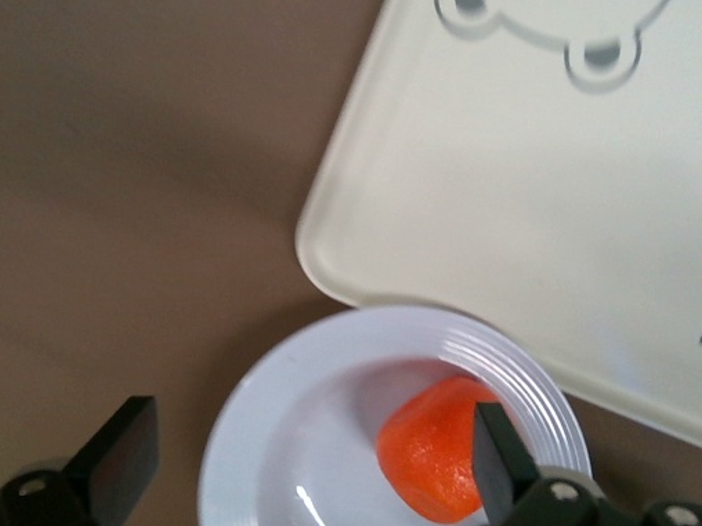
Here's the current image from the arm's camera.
Horizontal alignment with the orange requires moving which way, left or right? Answer: right
Work out how far left or right the tray at (556, 163) is from the claw. No need to be exact. Answer: right 116 mm
Based on this wrist cam shot, is the plate at (292, 483) left of where the TCP is now? Answer yes or no. Answer: yes
In the wrist-mounted camera's frame, is an up or a down shift needed to point at the tray at (556, 163)? Answer: up
Gripper-frame vertical error to the orange? No need to be exact. Answer: down 64 mm
